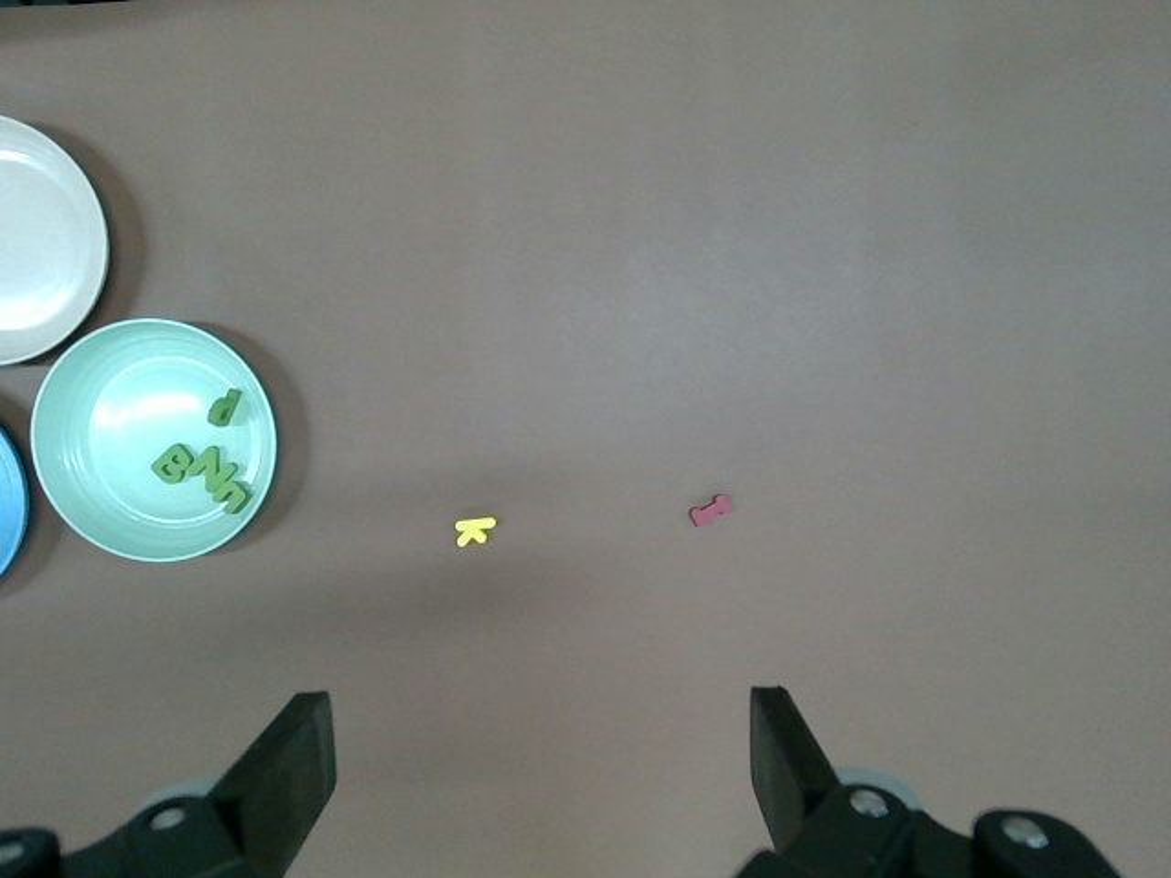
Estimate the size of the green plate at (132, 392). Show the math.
Physical span ≈ 19.5 cm
Opposite edges: (32, 440), (275, 440)
Span in the image = 275 - 32 = 243 px
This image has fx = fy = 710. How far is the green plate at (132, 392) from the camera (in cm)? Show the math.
Depth = focal length * physical span / span in the image = 710 * 19.5 / 243 = 57.0 cm
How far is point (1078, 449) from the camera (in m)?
0.605
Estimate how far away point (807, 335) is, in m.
0.595
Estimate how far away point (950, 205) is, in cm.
58.7
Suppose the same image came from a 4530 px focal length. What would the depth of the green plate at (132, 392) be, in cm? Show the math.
Depth = focal length * physical span / span in the image = 4530 * 19.5 / 243 = 363.5 cm
